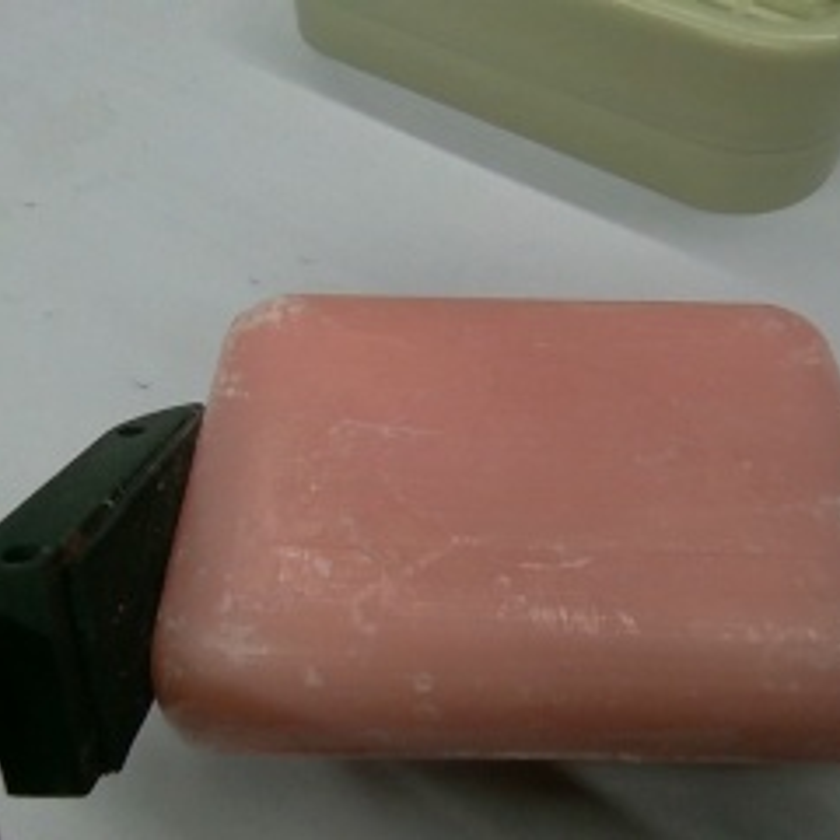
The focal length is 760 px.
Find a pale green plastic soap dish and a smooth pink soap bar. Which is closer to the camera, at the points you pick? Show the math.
Pale green plastic soap dish: at (701, 96), depth ≈ 12.5 cm
Smooth pink soap bar: at (537, 544), depth ≈ 7.0 cm
Compare the depths: 7.0 < 12.5
Closer: smooth pink soap bar
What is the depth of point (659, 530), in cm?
7.1
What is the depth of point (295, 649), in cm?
6.5
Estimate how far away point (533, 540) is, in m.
0.070
